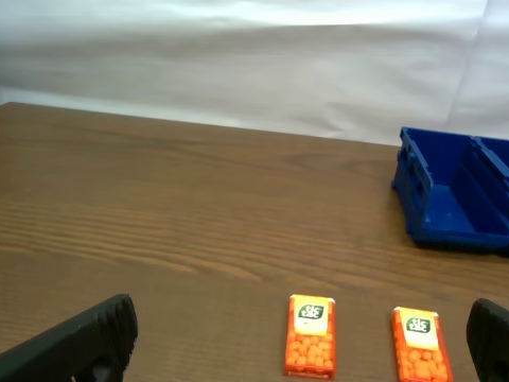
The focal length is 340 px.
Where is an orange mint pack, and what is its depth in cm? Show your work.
Pixel: (423, 365)
Edges: (396, 348), (443, 341)
Size in the image = √((443 - 396)² + (348 - 341)²) = 48 px
True size ≈ 3.8 cm
Depth = focal length × true size / size in the image = 340 × 3.8 / 48 = 26.9 cm
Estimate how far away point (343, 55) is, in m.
0.530
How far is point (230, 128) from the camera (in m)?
0.612
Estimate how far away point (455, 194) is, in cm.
46.9
